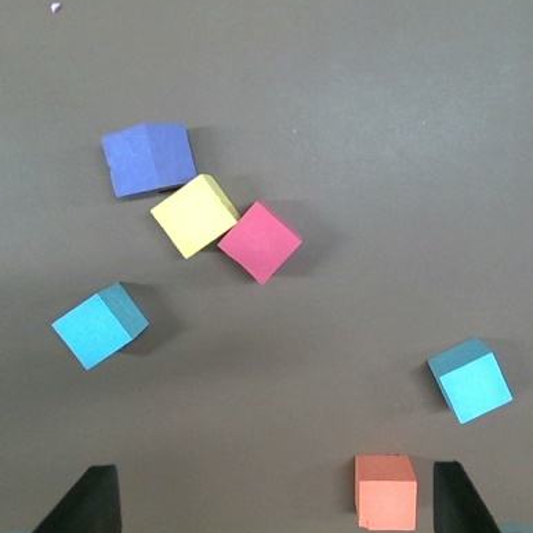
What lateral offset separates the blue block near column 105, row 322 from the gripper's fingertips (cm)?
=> 19 centimetres to the left or so.
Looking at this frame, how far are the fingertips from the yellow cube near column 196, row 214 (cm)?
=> roughly 39 centimetres
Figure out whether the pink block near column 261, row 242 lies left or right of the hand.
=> Looks like left.
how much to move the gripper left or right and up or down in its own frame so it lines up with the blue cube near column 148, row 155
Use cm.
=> In the gripper frame, pointing the fingers straight at the blue cube near column 148, row 155 calls for a shift of 14 centimetres to the left and 13 centimetres up.
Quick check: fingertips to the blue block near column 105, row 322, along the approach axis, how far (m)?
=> The blue block near column 105, row 322 is 0.37 metres ahead.
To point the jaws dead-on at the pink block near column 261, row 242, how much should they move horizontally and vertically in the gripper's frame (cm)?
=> To line the gripper up with the pink block near column 261, row 242 in its own frame, it should move 4 centimetres to the left and 5 centimetres up.
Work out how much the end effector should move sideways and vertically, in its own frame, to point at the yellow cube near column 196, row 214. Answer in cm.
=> Move the gripper 10 centimetres to the left and 8 centimetres up.
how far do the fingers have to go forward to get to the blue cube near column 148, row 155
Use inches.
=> 14 inches ahead.
